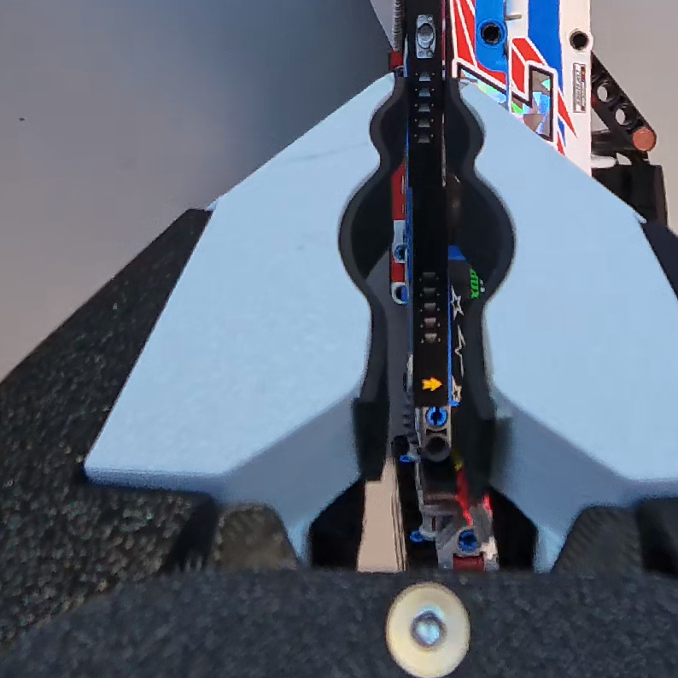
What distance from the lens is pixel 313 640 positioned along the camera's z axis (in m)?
0.06

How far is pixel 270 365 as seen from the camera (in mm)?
79

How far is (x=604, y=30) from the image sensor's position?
24.7cm

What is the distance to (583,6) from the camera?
0.15 metres

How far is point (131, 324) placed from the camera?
8.5cm

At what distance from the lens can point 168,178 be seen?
281 mm

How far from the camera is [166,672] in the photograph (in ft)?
0.19

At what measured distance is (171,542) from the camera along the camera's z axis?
2.68 inches
